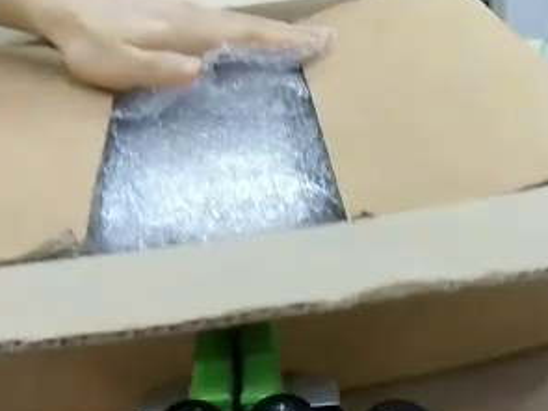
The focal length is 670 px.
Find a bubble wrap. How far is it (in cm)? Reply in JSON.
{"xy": [218, 157], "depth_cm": 28.6}
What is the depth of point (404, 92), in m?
0.31
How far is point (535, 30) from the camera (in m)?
1.96
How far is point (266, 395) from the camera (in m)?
0.11
